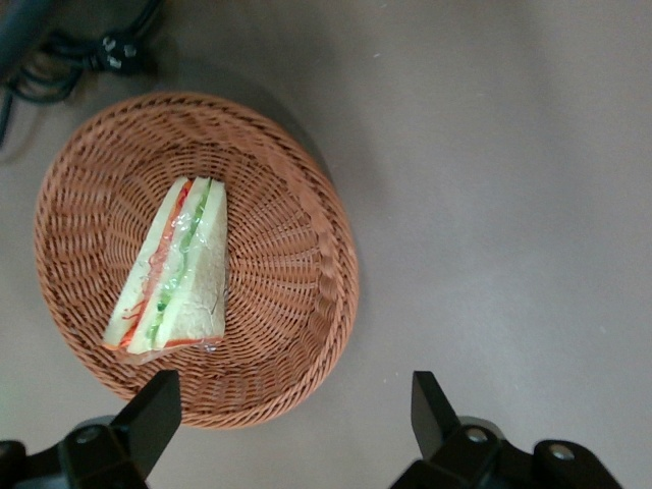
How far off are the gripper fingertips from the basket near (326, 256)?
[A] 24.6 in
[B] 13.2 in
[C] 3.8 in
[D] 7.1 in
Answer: [D] 7.1 in
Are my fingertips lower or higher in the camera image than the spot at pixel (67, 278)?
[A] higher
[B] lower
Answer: [B] lower
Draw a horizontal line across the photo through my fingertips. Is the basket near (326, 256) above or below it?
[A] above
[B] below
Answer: [A] above
